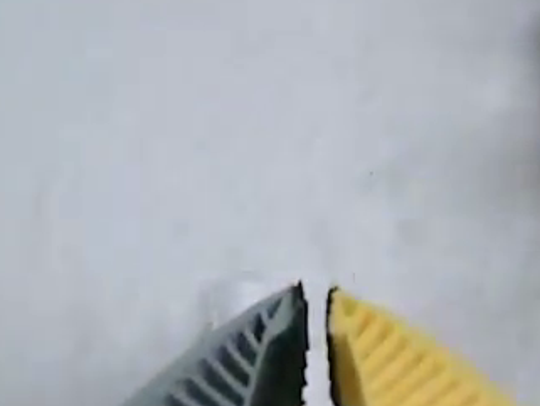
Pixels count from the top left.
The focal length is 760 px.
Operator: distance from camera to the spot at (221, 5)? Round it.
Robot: 28cm.
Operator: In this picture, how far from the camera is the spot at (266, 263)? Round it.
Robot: 21cm.
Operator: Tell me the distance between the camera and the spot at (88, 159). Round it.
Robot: 25cm.
